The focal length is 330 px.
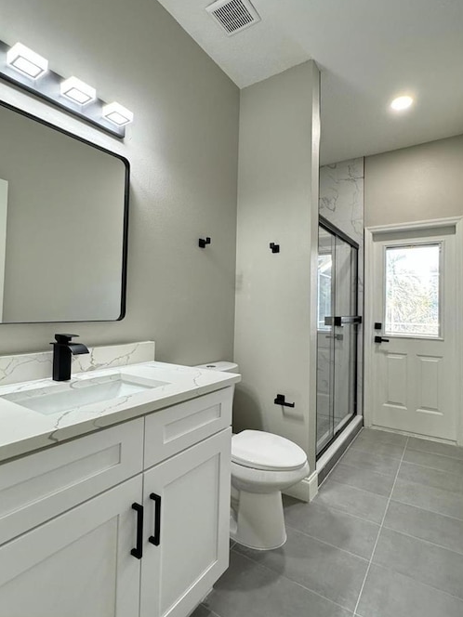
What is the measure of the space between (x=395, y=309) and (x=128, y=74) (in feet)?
9.66

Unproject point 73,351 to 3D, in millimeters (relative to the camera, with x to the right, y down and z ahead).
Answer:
(-587, 161, 1285)

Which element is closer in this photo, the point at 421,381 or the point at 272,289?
the point at 272,289

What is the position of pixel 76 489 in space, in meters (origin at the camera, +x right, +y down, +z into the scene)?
(-0.38, 0.45, 0.86)

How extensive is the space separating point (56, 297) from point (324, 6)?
2.10 meters

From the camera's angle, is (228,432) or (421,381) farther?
(421,381)

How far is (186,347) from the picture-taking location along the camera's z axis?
6.73 ft

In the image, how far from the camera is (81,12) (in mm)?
1487

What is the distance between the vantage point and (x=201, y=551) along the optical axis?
1.25 m

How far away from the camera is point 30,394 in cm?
118

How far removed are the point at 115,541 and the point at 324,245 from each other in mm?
2216

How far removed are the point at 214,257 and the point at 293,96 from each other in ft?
4.08

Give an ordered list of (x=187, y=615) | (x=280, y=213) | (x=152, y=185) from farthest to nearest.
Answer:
(x=280, y=213) > (x=152, y=185) > (x=187, y=615)

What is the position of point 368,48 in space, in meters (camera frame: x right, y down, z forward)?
(0.88, -1.67, 2.03)

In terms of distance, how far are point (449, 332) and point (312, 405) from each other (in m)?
1.74

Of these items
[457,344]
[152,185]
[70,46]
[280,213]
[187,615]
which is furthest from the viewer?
[457,344]

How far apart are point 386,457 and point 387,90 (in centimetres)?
288

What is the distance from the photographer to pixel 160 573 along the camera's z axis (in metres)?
1.08

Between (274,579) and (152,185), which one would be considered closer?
(274,579)

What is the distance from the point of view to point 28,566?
0.78 m

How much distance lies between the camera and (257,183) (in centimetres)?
238

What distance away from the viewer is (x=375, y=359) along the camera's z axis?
3.33 meters

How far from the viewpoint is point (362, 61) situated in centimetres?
213
